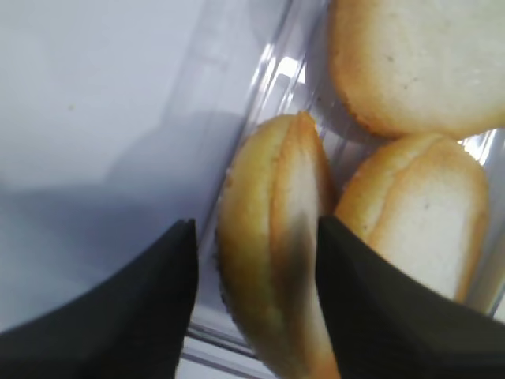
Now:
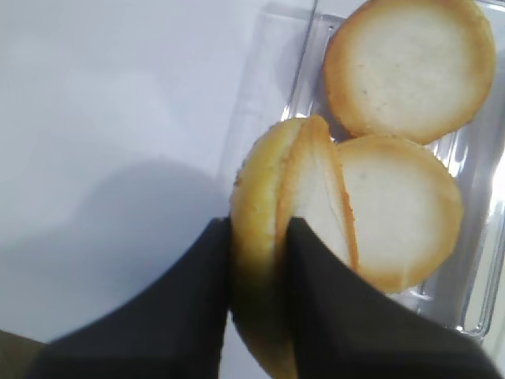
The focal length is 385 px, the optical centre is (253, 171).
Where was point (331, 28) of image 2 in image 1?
out of view
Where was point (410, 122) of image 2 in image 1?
[446, 111]
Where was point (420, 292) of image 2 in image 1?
hidden
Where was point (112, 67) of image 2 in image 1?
out of view
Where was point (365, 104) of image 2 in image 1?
[387, 77]
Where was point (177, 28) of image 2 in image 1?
out of view
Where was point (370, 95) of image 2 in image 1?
[397, 63]
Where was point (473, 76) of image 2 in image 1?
out of view
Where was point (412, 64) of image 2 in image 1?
[468, 23]
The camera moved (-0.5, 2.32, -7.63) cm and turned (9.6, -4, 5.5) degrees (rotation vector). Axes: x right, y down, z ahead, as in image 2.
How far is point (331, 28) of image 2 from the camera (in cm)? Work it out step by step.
In image 1: out of view, so can't triangulate
Depth by eye ≈ 27.2 cm
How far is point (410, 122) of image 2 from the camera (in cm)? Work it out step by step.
In image 1: (446, 111)
Lens distortion: small
Corrected for the turn = (446, 111) rotated by (-9.6, 4, -5.5) degrees = (474, 155)
Shift in x = 474 − 410 = 64 px
Pixels from centre = 474 − 253 = 221 px
Depth = (focal length × move right − pixels from centre × move ahead) / shift = (385 × (-0.5) − 221 × (-7.63)) / 64 = (-192.5 − (-1686.23)) / 64 = 1493.73 / 64 = 23.3 cm
